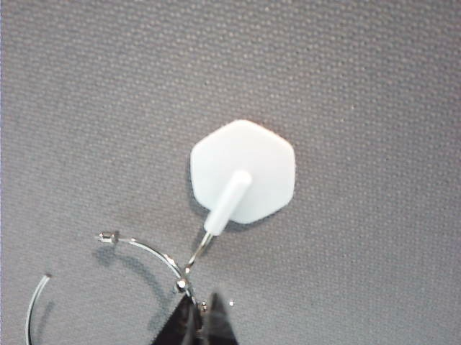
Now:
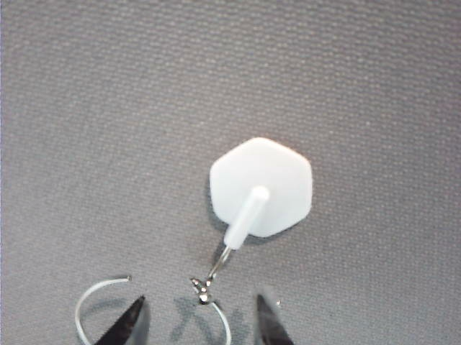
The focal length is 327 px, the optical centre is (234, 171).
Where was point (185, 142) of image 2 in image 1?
[165, 123]
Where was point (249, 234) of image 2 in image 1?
[231, 220]
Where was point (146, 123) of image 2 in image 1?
[124, 103]
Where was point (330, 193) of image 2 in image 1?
[312, 179]
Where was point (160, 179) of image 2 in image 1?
[139, 161]
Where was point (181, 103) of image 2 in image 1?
[161, 81]
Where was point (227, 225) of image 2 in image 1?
[209, 211]
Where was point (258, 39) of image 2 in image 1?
[241, 15]
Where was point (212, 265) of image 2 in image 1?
[192, 252]
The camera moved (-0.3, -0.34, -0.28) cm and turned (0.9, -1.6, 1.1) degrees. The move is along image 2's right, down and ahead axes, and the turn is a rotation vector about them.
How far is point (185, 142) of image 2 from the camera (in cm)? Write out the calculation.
Same point in image 1: (165, 123)
Lens distortion: small
With the camera's turn undone = (165, 123) rotated by (-0.9, 1.6, -1.1) degrees = (174, 130)
Shift in y = 130 - 142 = -12 px
Pixels from centre = 130 - 171 = -41 px
Depth = (focal length * move down - pixels from centre * move ahead) / shift = (327 * (-0.34) - (-41) * (-0.28)) / (-12) = (-111.18 - 11.48) / (-12) = -122.66 / (-12) = 10.2 cm
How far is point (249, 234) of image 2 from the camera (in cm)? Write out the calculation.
Same point in image 1: (231, 220)
Lens distortion: small
With the camera's turn undone = (231, 220) rotated by (-0.9, 1.6, -1.1) degrees = (241, 225)
Shift in y = 225 - 234 = -9 px, too small to triangulate
Depth by eye ~ 11.1 cm
